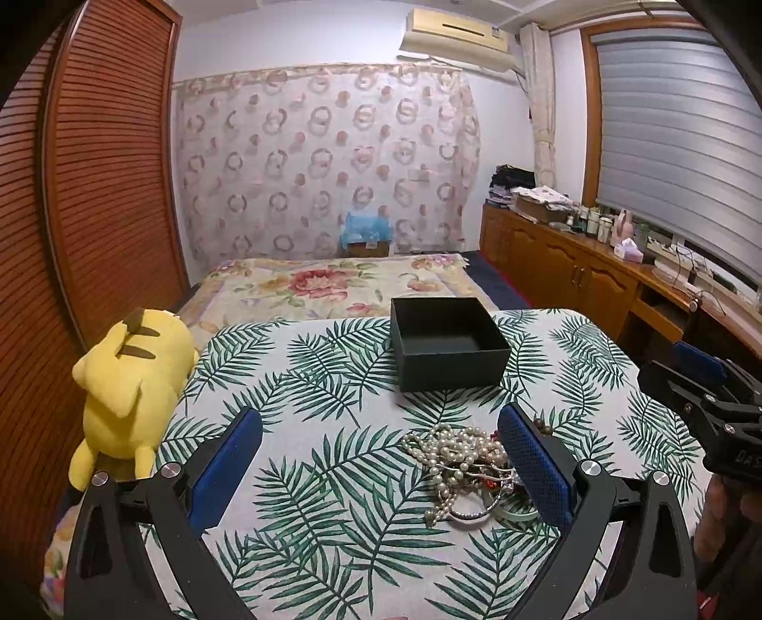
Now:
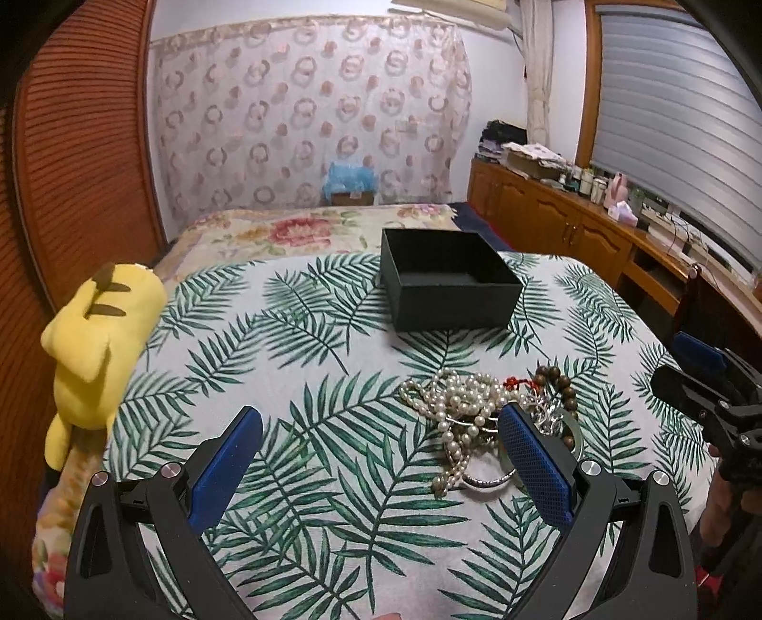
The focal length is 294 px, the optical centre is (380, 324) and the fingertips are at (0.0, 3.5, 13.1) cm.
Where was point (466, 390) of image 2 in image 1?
[456, 441]
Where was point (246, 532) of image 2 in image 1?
[273, 548]
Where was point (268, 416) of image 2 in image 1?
[293, 459]
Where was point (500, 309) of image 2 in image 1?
[491, 370]
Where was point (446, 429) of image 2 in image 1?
[436, 473]
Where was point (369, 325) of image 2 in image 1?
[379, 386]
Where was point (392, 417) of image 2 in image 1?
[394, 463]
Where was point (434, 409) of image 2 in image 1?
[428, 457]
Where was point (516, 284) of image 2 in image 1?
[505, 349]
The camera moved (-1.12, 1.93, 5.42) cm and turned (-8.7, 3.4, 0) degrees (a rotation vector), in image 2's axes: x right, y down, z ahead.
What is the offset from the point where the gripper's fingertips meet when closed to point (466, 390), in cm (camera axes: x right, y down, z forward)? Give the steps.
In image 1: (456, 441)
Lens distortion: too large to triangulate
Depth by eye: about 21.3 cm
Right of the camera: about 6.5 cm
Down from the camera: about 5.0 cm
From the fingertips = (right, down, depth) - fingertips = (6.5, 5.0, 21.3) - (0.0, 3.5, 13.1) = (6.5, 1.5, 8.2) cm
Would closing now pinch that exact spot? no
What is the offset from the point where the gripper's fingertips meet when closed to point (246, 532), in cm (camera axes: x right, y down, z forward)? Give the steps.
In image 1: (273, 548)
Lens distortion: too large to triangulate
Depth by eye: about 13.7 cm
Right of the camera: about -8.5 cm
Down from the camera: about 13.2 cm
From the fingertips = (right, down, depth) - fingertips = (-8.5, 13.2, 13.7) - (0.0, 3.5, 13.1) = (-8.5, 9.7, 0.6) cm
Would closing now pinch that exact spot? no
